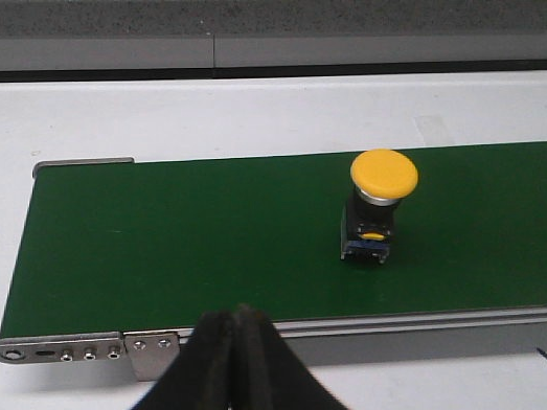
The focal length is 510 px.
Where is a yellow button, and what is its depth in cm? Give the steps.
Location: (383, 173)
Endpoints: (351, 173), (417, 173)
Apparent size = 417 − 351 = 66 px
True size ≈ 3.8 cm
Depth = focal length × true size / apparent size = 510 × 3.8 / 66 = 29.4 cm
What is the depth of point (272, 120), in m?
0.548
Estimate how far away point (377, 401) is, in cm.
35.9
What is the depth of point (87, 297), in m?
0.332
